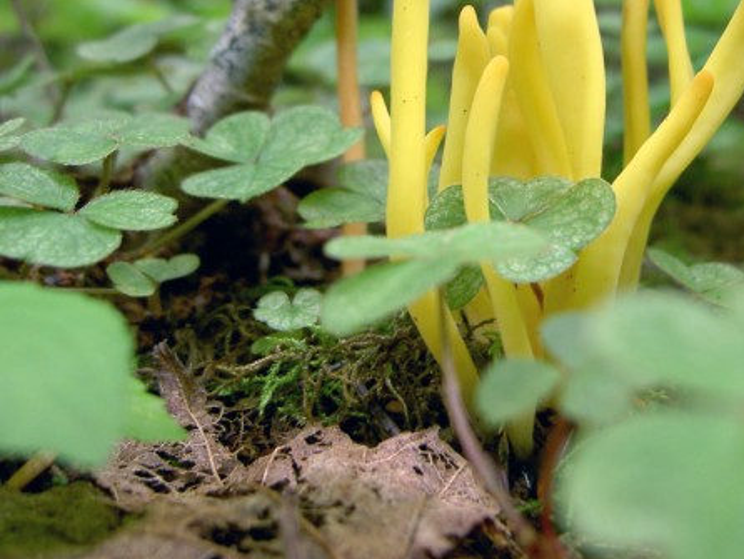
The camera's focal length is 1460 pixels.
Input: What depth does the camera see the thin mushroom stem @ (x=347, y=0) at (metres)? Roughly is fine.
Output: about 0.23 m
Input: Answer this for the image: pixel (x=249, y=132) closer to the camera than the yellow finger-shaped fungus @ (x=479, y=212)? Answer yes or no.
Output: no
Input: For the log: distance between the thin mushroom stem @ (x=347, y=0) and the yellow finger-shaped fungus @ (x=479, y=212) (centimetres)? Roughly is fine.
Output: about 6 cm
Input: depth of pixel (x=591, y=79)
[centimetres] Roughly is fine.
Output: about 19 cm
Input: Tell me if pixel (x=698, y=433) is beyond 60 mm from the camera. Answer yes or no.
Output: yes
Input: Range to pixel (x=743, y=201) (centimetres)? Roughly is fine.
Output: about 29 cm
